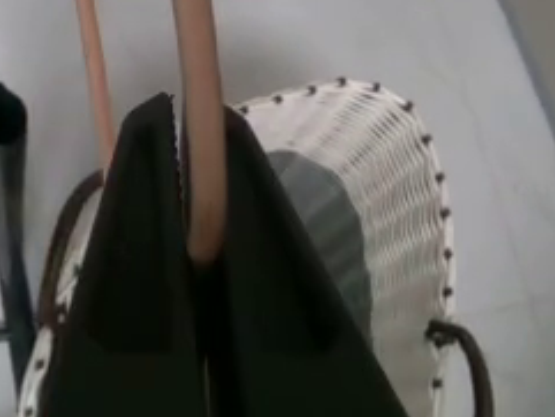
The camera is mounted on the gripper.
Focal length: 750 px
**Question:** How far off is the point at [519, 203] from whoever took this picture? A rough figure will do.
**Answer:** Roughly 128 cm

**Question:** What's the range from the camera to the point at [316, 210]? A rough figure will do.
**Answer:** Roughly 92 cm

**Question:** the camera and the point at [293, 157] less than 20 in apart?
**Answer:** No

